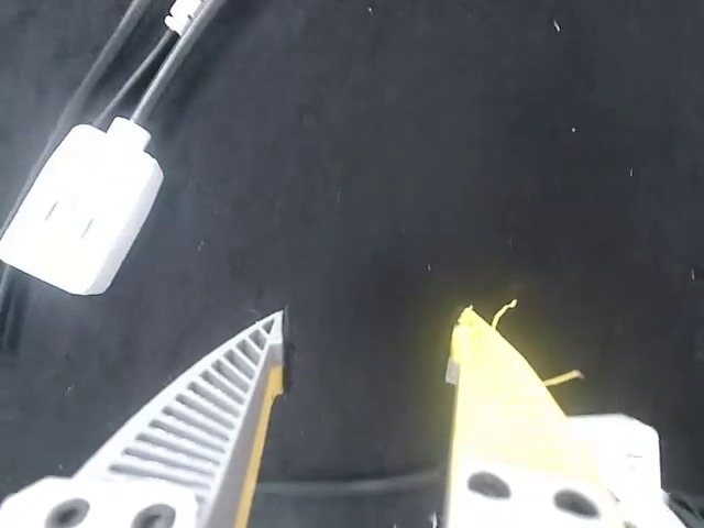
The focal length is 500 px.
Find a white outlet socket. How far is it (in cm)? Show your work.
Location: (80, 212)
Opposite edges: (44, 281), (132, 123)
Size in the image = √((132 - 44)² + (281 - 123)²) = 181 px
Physical size ≈ 6.0 cm
Depth = focal length · physical size / size in the image = 500 · 6.0 / 181 = 16.6 cm
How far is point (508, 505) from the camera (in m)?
0.071
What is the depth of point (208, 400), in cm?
9.3
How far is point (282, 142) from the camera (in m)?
0.186
